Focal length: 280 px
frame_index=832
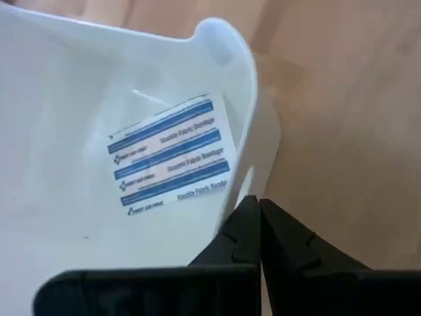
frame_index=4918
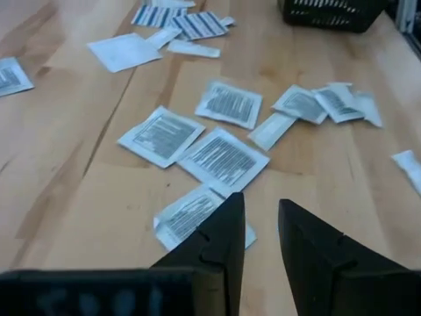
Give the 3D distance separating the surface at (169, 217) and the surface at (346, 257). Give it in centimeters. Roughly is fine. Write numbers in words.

Fourteen centimetres

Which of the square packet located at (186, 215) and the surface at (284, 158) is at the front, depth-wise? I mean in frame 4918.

The square packet located at (186, 215)

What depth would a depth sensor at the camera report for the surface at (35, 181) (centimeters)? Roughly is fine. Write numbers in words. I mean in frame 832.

Twenty-two centimetres

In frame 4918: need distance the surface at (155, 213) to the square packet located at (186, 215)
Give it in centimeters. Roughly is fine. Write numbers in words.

Two centimetres

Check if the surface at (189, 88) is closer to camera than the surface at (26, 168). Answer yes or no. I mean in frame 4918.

No

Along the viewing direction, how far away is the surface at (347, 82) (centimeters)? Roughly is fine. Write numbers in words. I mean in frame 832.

Fourteen centimetres

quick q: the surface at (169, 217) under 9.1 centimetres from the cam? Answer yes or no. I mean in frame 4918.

No

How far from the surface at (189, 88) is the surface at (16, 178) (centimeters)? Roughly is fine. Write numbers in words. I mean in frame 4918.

Sixteen centimetres

